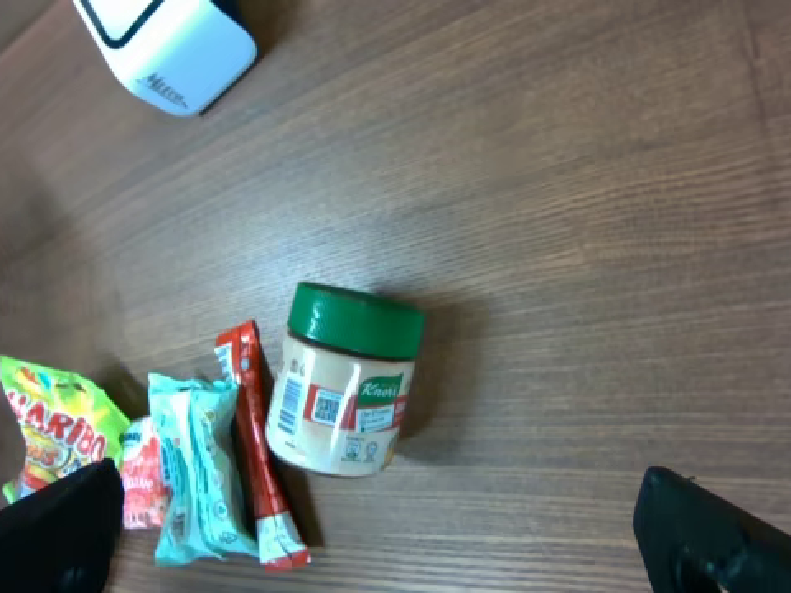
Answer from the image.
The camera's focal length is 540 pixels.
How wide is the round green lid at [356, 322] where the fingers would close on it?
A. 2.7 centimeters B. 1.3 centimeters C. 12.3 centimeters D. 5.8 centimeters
A. 2.7 centimeters

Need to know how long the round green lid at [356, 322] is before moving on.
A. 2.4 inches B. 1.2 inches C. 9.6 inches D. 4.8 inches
A. 2.4 inches

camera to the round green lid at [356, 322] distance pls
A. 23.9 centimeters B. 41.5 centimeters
A. 23.9 centimeters

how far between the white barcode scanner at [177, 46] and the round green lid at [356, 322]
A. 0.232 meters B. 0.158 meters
A. 0.232 meters

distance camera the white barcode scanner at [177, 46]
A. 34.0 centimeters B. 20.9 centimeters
A. 34.0 centimeters

